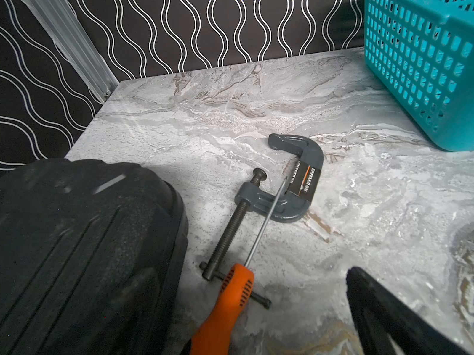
The left-right offset of the teal perforated basket at [454, 56] with respect to the end effector is 0.147 meters right.
Distance from the fingertips to the orange-handled screwdriver at [211, 339]: 0.047 meters.
In the gripper's forward direction, the gap from the tips to the teal perforated basket at [454, 56] measures 0.102 meters.
In the wrist camera image, pointing straight at the teal perforated basket at [454, 56] requires the gripper to move up.
